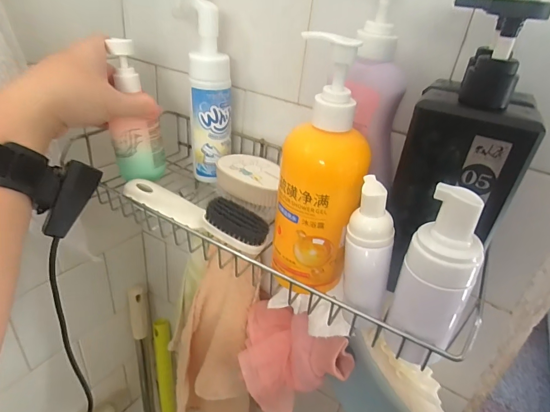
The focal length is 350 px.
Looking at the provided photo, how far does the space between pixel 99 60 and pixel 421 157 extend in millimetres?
312

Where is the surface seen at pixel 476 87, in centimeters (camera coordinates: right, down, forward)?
(13.2, -7.7, 22.8)

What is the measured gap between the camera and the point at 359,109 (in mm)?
303

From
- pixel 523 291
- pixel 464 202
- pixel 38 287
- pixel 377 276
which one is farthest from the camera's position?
pixel 38 287

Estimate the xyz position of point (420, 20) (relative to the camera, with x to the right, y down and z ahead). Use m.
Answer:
(0.130, -0.166, 0.315)

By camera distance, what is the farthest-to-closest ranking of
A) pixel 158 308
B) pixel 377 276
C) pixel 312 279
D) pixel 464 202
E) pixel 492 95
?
pixel 158 308, pixel 312 279, pixel 377 276, pixel 492 95, pixel 464 202

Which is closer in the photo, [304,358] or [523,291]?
[523,291]

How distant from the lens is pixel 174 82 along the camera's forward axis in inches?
20.19

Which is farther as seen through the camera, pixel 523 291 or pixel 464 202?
pixel 523 291

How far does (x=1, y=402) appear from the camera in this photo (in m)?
0.575

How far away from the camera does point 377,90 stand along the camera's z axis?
29.0cm

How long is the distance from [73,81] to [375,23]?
0.863ft

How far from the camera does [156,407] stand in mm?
820

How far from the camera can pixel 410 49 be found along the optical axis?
329 mm

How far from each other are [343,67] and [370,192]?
0.085m

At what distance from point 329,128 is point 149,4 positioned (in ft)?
1.198

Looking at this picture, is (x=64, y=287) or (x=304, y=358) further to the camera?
(x=64, y=287)

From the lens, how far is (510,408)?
193.4cm

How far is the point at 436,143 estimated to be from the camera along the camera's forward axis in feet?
0.775

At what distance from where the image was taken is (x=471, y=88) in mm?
230

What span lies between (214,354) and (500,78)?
1.589 feet

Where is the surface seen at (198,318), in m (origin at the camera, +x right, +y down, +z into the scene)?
(-0.116, 0.171, 0.535)

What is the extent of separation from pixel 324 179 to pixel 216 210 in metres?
0.130
